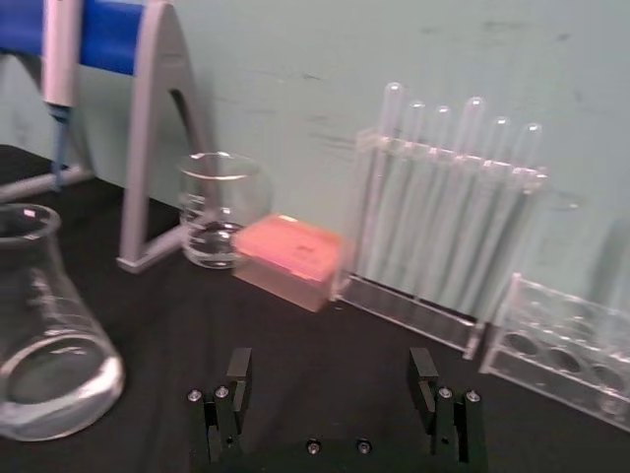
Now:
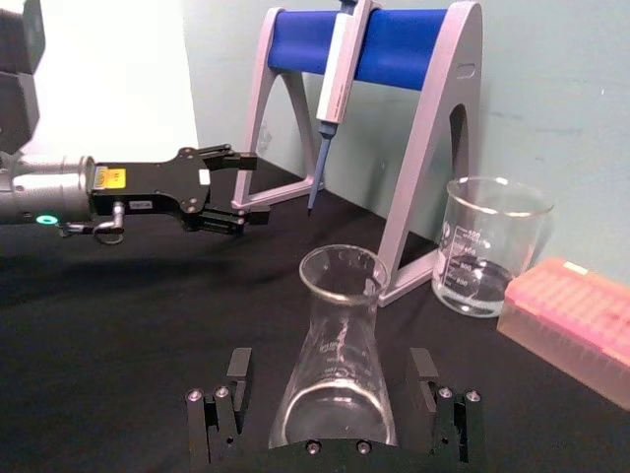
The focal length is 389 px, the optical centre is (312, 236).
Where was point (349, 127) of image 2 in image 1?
[107, 113]
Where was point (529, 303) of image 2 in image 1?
[247, 247]
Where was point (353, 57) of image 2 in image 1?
[70, 42]
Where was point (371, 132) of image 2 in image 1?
[127, 118]
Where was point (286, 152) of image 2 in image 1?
[49, 141]
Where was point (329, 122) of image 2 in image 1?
[58, 105]
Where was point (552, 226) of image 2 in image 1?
[272, 188]
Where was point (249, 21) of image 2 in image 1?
out of view
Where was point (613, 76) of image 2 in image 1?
[285, 70]
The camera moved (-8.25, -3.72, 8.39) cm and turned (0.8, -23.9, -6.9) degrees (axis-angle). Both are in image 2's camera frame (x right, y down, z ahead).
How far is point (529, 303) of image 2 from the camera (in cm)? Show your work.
Match in image 1: (247, 247)
Lens distortion: small
With the camera's turn undone = (247, 247) rotated by (-0.8, 23.9, 6.9) degrees = (410, 255)
Shift in x = 410 - 529 = -119 px
Pixels from centre = 410 - 312 = 98 px
Depth = (focal length * move right - pixels from centre * move ahead) / shift = (389 * (-8.25) - 98 * 8.39) / (-119) = (-3209.25 - 822.22) / (-119) = -4031.47 / (-119) = 33.9 cm
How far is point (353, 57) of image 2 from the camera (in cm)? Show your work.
Match in image 1: (70, 42)
Lens distortion: small
With the camera's turn undone = (70, 42) rotated by (-0.8, 23.9, 6.9) degrees = (278, 59)
Shift in x = 278 - 353 = -75 px
Pixels from centre = 278 - 312 = -34 px
Depth = (focal length * move right - pixels from centre * move ahead) / shift = (389 * (-8.25) - (-34) * 8.39) / (-75) = (-3209.25 - (-285.26)) / (-75) = -2923.99 / (-75) = 39.0 cm
